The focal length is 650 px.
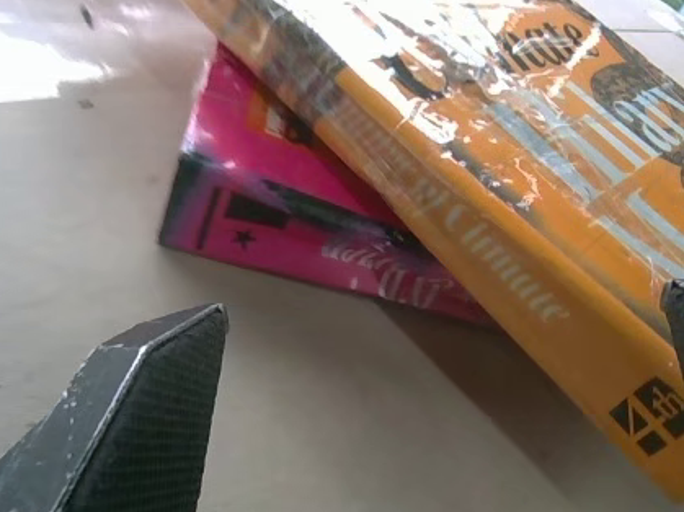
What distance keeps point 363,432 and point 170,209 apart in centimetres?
6.6

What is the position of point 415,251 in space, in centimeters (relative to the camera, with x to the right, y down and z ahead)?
(1.8, -0.1, 15.8)

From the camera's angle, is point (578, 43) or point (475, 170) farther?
point (578, 43)

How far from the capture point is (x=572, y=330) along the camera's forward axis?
0.128m

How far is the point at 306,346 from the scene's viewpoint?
0.493 ft

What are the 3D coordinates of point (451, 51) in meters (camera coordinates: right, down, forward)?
(0.030, -0.057, 0.180)

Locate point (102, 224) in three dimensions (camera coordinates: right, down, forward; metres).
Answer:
(-0.054, -0.007, 0.151)

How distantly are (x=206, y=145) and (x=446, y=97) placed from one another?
59mm

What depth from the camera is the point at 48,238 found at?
14.2 centimetres

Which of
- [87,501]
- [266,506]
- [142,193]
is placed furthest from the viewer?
[142,193]

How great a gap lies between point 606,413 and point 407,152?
0.228ft

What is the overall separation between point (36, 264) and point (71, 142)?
0.041 metres

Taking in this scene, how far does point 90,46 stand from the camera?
196 mm

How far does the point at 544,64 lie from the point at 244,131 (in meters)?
0.106

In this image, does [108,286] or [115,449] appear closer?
[115,449]

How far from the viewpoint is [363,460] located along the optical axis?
13.5cm

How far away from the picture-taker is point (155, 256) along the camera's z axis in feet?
0.492

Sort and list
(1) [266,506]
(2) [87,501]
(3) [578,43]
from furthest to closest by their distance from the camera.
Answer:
(3) [578,43]
(1) [266,506]
(2) [87,501]

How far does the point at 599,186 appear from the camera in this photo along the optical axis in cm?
16.0

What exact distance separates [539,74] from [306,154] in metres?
0.084

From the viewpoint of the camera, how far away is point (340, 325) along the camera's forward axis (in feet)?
0.522

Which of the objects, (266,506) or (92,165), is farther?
(92,165)

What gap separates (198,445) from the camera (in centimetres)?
8.8
